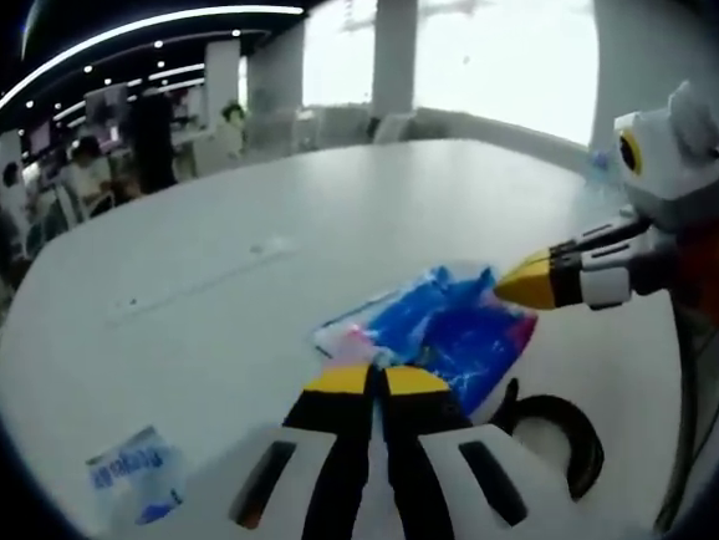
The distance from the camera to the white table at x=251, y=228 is 42cm.
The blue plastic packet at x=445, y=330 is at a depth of 15cm.
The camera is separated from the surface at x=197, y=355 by 21cm.
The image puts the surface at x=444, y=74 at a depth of 187cm.
